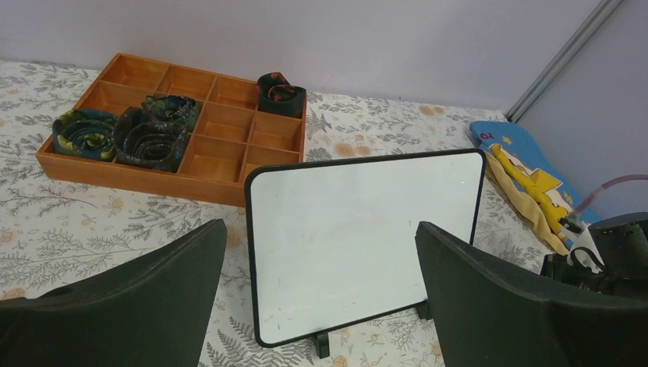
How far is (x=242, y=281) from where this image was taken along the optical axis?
435 mm

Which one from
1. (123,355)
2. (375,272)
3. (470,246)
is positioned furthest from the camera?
(375,272)

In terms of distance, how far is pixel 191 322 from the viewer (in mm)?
111

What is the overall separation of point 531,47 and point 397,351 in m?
0.74

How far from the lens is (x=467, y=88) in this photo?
32.74 inches

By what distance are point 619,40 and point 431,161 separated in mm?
649

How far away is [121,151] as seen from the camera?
434mm

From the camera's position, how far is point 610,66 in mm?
709

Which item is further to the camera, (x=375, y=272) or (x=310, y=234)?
(x=375, y=272)

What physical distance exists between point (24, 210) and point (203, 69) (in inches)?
14.91

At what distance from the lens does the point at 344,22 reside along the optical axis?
0.64 m

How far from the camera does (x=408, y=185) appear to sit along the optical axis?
380 mm

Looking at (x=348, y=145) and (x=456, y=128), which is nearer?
(x=348, y=145)

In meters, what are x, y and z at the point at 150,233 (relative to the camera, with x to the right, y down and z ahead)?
(-0.230, 0.066, 0.445)

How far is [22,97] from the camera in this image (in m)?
0.54

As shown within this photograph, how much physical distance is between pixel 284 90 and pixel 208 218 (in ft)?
0.91

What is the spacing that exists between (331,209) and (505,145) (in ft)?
1.92

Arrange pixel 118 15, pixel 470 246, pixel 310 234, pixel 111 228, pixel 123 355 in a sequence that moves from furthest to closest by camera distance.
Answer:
pixel 118 15
pixel 111 228
pixel 310 234
pixel 470 246
pixel 123 355

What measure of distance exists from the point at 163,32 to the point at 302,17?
9.75 inches

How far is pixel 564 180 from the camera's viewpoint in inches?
30.14

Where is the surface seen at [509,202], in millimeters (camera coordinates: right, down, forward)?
(376, 39, 670)

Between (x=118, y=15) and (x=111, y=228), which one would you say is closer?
(x=111, y=228)

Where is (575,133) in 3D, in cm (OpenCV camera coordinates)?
(59.4, -11.8, 77.8)
